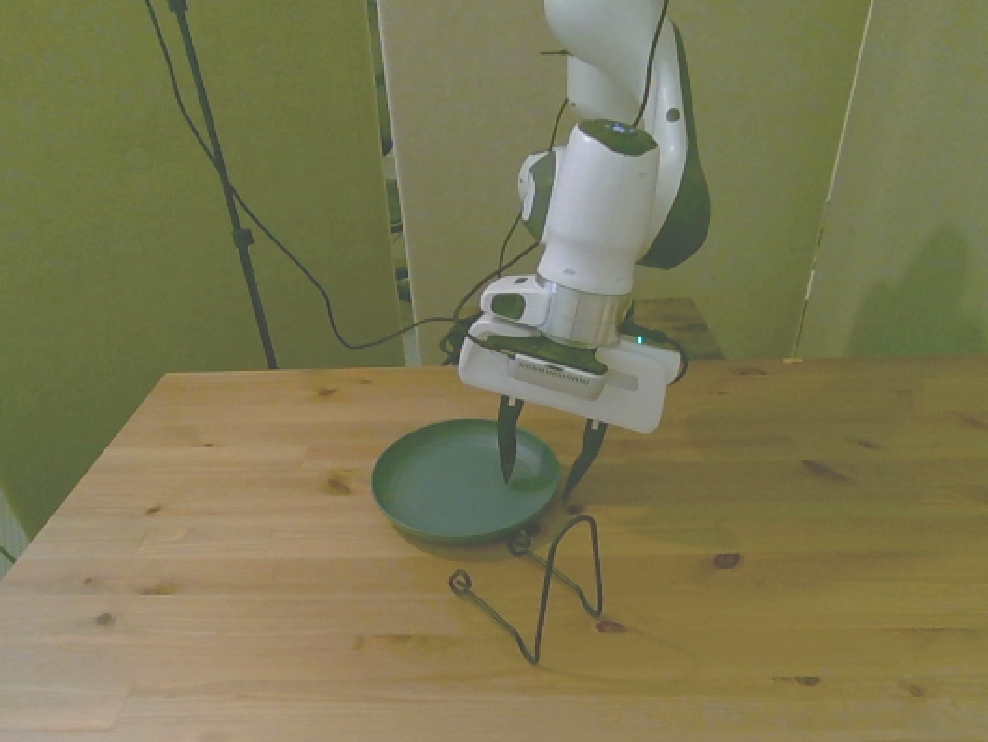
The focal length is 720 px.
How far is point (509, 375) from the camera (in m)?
0.691
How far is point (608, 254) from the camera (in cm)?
60.1
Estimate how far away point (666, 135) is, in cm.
70.7
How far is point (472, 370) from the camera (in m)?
0.699
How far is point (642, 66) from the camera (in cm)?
72.2
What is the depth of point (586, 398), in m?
0.677
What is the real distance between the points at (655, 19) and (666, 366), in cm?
34.6
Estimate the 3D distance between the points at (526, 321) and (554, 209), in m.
0.099
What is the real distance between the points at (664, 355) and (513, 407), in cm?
15.3
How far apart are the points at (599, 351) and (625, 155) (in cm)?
17.0
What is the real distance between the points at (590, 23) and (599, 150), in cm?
22.5
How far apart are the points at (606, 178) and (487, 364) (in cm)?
20.6
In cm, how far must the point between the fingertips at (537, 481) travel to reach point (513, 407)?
9.0
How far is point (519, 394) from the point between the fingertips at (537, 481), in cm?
10.5
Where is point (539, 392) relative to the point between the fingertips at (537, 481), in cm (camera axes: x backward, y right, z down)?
6.1, -0.2, -9.1
